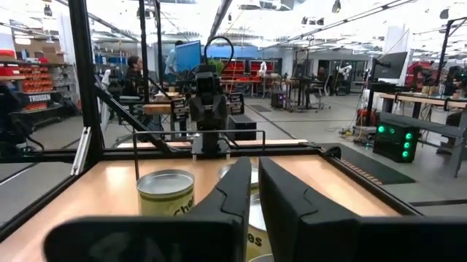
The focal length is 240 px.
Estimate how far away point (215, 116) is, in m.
0.553
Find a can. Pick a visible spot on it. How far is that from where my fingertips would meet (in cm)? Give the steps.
Where the fingertips would meet: at (255, 171), depth ≈ 10.9 cm
Can: at (166, 185), depth ≈ 29.0 cm
Ahead = object depth − fingertip depth = 29.0 − 10.9 = 18.1 cm
Right of the fingertips ≈ -9.1 cm
Down from the fingertips ≈ 4.9 cm
Total distance = √(ahead² + right² + down²) = √(18.1² + (-9.1)² + 4.9²) = 20.8 cm
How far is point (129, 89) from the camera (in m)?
3.051
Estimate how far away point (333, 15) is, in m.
5.105
